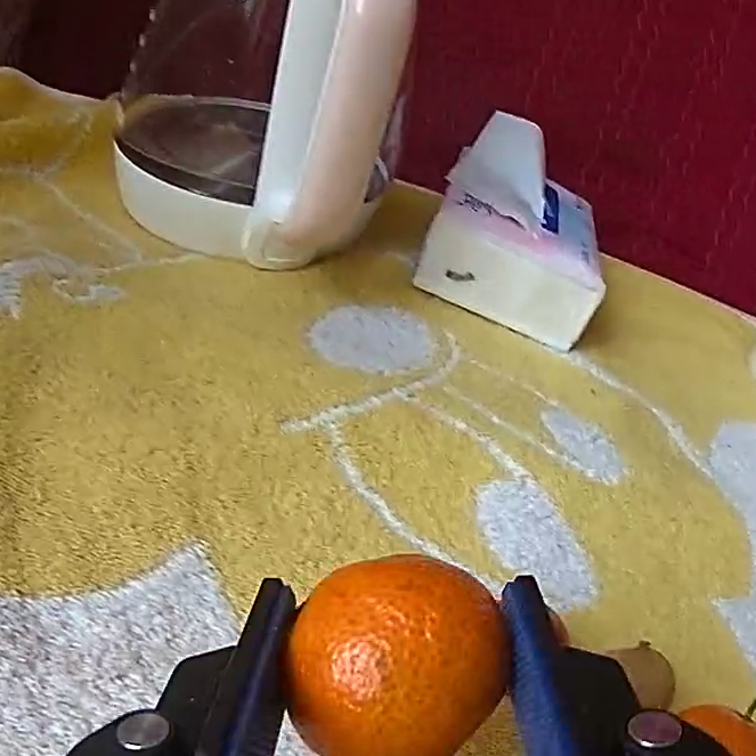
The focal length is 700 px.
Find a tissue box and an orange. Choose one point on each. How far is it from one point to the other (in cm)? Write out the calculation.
Tissue box: at (515, 269), depth ~ 34.1 cm
Orange: at (395, 655), depth ~ 10.2 cm
Offset across the image ~ 12.4 cm
Depth offset = 34.1 - 10.2 = 23.9 cm
Straight-line distance = sqrt(offset across the image**2 + depth offset**2) = sqrt(12.4**2 + 23.9**2) = 26.9 cm
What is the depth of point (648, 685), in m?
0.18
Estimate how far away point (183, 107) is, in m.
0.29
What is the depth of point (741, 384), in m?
0.41
